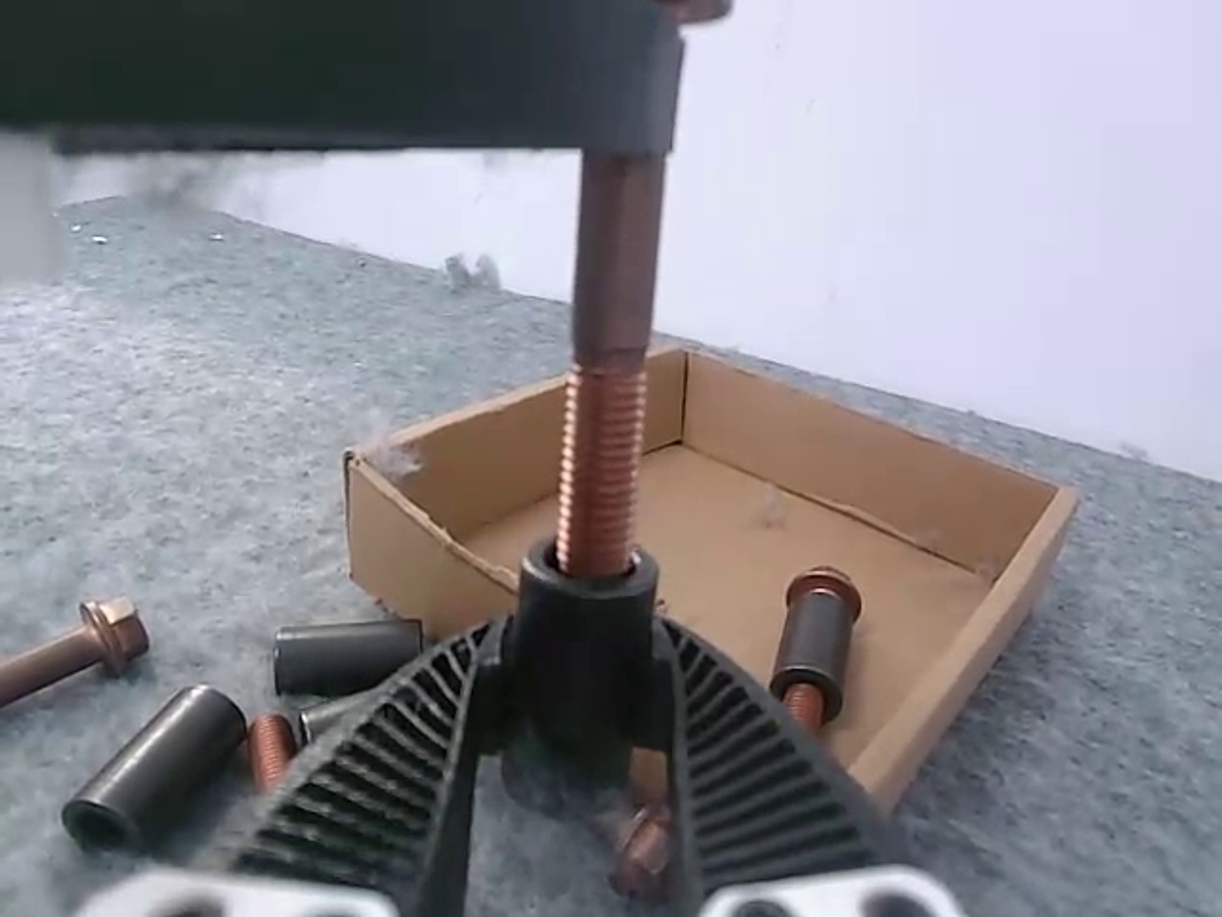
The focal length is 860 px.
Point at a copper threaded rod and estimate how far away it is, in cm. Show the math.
Location: (621, 186)
Edges: (593, 578), (624, 157)
Size in pixels = sqrt((624 - 593)^2 + (578 - 157)^2) = 422 px
True size ≈ 5.4 cm
Distance from the camera = focal length * true size / size in pixels = 860 * 5.4 / 422 = 11.0 cm
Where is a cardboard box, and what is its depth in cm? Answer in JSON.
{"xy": [770, 482], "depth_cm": 34.3}
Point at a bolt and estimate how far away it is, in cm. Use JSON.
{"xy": [111, 635], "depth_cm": 22.7}
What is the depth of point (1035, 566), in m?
0.243
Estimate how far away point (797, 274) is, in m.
0.462
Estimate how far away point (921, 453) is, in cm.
29.7
